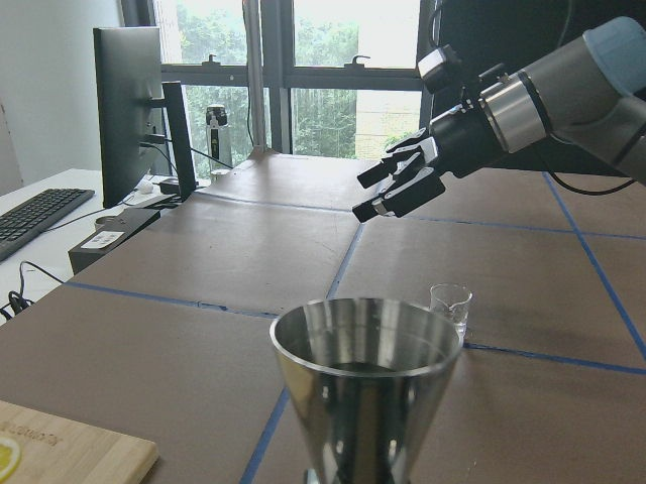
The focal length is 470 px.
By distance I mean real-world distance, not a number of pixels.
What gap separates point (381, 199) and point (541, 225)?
0.535 m

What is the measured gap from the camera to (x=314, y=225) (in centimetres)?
91.3

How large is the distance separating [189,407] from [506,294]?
1.514 ft

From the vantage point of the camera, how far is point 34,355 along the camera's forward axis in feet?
1.829

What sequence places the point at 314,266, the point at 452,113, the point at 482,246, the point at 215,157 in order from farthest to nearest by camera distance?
the point at 215,157, the point at 482,246, the point at 314,266, the point at 452,113

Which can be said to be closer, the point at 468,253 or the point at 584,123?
the point at 584,123

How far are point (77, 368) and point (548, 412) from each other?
517 mm

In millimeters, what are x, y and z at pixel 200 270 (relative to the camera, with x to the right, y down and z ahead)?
(-196, 42, 748)

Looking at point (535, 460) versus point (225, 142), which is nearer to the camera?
point (535, 460)

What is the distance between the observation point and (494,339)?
590mm

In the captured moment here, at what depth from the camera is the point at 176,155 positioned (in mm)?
1108

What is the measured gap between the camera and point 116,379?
1.715ft

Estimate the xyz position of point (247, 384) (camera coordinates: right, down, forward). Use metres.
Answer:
(-0.083, 0.154, 0.515)

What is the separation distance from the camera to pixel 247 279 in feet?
2.372

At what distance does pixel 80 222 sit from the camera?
1.176 metres

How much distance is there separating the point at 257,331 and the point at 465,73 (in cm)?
38.9

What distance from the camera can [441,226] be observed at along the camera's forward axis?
2.985 ft

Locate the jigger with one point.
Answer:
[365,383]
